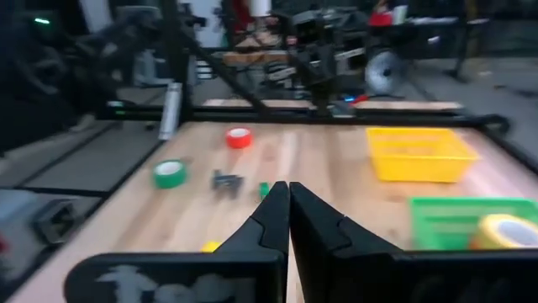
If a box is put right beside the yellow tape roll at (507, 231) on its right-hand side in the picture, is it horizontally closer to the orange-red tape roll at (238, 135) than the yellow tape roll at (507, 231) is?
No
Suppose the yellow tape roll at (507, 231) gets carried past the green roll at (171, 169) to its far side. Would it go right or left across the image?
Left
For which would a laser rangefinder at the camera measure a shorter light flight time: the orange-red tape roll at (238, 135) or the yellow tape roll at (507, 231)?
The yellow tape roll
If detections are sorted by top-left-origin y in ascending order, which comes first, the yellow tape roll at (507, 231) or the green roll at (171, 169)?
The green roll
Someone says the orange-red tape roll at (238, 135) is nearer to the camera than the yellow tape roll at (507, 231). Are they right?
No
